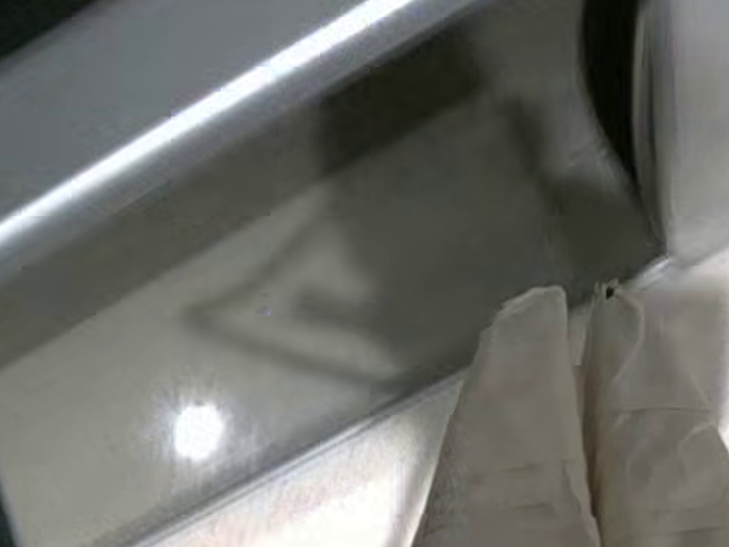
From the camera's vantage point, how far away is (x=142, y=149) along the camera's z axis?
0.591 ft

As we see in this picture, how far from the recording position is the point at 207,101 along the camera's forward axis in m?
0.177

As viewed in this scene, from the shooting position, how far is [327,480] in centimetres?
43.8

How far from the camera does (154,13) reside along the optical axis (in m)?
0.182

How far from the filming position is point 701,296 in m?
0.404

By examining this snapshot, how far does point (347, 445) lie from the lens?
0.439 metres

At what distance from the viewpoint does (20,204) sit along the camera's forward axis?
186 mm

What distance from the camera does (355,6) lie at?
170 millimetres

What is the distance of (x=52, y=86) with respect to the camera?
0.612ft
